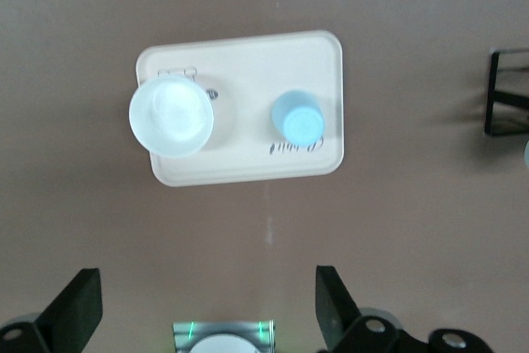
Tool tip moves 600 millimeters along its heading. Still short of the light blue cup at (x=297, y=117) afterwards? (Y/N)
N
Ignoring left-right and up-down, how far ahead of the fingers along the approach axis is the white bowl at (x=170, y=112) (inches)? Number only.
15.3
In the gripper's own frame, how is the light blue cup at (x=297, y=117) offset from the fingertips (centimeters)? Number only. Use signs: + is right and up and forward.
(+9.4, +5.9, +31.2)
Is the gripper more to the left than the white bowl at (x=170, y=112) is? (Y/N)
N
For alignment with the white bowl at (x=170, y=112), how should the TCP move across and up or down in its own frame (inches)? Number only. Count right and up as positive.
(-3.3, +2.5)
